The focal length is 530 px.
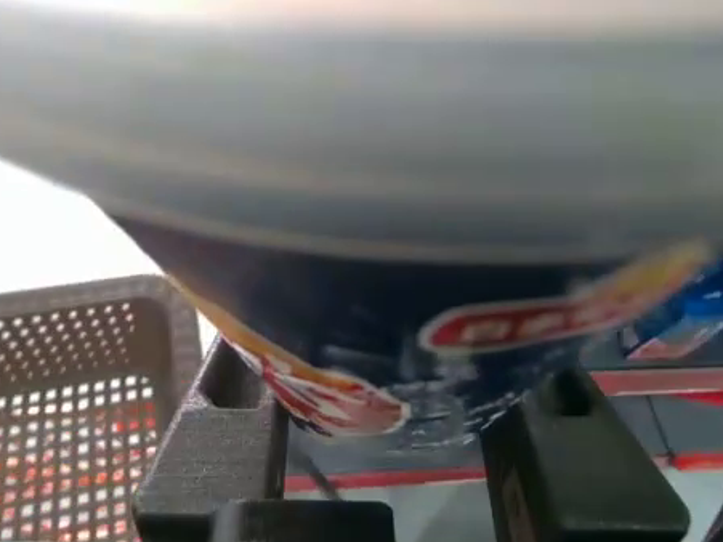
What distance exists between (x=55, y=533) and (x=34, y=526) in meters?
0.014

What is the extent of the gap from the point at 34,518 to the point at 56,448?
0.044 metres

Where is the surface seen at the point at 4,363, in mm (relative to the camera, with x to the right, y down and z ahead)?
(-237, 61, 330)

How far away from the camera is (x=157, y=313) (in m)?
0.335

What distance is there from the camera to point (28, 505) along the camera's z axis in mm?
314

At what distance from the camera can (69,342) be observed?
33.7 cm

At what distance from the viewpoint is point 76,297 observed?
0.320 meters

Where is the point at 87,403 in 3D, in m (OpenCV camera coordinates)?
(-0.193, 0.093, 0.354)

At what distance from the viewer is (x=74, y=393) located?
356mm

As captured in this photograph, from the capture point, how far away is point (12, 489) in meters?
0.316

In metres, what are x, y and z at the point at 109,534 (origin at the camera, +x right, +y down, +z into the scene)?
(-0.157, 0.165, 0.312)

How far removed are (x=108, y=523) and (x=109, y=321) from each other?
0.418ft

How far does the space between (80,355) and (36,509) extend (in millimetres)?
99

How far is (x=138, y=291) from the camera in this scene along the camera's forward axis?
327mm

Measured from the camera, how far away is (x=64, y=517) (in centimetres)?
31.4

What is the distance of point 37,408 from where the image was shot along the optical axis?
348 mm
